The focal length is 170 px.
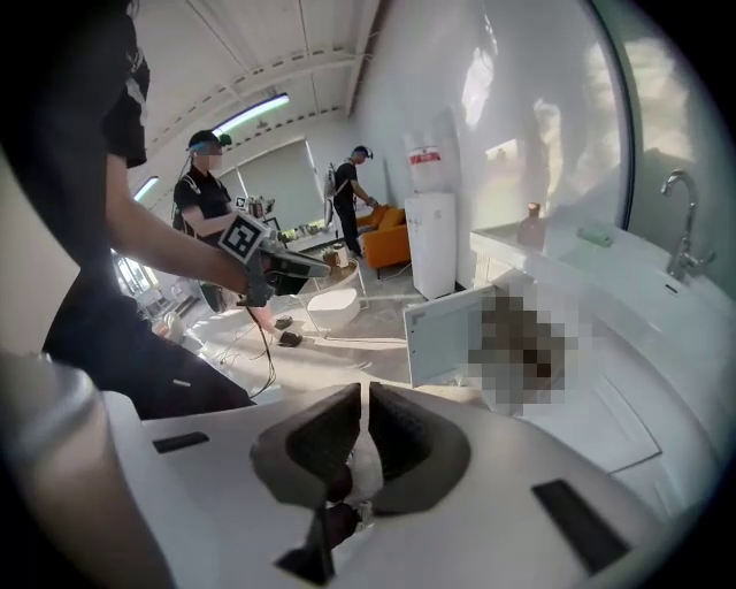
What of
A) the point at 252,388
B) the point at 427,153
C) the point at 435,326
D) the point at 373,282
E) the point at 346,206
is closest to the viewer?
the point at 435,326

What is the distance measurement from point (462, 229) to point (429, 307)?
103.4 cm

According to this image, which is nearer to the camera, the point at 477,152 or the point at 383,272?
the point at 477,152

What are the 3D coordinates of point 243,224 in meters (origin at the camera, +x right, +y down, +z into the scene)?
(-0.193, -0.112, 0.227)

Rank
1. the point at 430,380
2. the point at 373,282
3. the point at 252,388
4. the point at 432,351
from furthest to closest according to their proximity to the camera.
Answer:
1. the point at 373,282
2. the point at 252,388
3. the point at 430,380
4. the point at 432,351

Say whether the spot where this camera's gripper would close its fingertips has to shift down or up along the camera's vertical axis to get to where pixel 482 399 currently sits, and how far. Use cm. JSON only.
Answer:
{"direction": "down", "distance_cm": 47.7}

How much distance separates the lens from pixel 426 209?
1116mm

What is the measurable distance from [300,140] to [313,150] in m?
0.385

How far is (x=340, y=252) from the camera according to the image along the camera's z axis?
4.169 feet

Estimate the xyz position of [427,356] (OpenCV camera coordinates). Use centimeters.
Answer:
(20.9, 20.5, 56.4)

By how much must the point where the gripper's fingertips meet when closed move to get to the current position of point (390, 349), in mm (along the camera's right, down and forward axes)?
(170, 309, 1055)

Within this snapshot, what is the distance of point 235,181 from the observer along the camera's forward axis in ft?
10.080

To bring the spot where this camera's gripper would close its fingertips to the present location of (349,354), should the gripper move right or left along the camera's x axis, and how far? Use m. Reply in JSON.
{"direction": "left", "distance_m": 0.119}

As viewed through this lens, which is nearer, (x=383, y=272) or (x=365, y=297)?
(x=365, y=297)

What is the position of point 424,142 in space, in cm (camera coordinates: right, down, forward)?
(38.9, -103.4, 90.2)

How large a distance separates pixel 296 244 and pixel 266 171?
191.6 centimetres

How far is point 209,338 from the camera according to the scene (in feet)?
5.766

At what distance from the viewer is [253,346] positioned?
58.48 inches

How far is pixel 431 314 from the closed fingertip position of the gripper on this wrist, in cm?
39.9

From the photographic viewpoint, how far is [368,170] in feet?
9.797

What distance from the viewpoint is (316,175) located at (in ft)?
11.349

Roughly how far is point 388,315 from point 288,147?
4.366 m

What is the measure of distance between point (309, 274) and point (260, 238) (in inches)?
3.98

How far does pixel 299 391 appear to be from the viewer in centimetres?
101.1

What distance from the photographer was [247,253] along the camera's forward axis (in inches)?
9.41

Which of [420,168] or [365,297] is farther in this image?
[365,297]

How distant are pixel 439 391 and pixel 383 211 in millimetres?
2562
